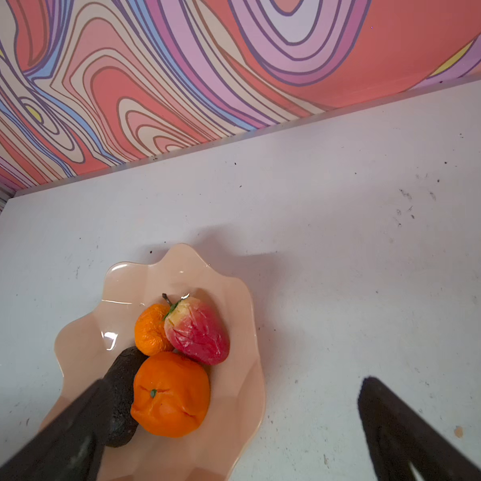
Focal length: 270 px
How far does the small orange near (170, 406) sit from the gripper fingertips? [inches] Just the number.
7.1
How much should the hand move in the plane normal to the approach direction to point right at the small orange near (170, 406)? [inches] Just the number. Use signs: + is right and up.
[-2.1, -5.7]
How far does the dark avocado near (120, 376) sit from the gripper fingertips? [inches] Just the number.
9.4
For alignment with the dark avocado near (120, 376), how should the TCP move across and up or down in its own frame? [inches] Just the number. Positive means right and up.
[-4.6, -6.4]
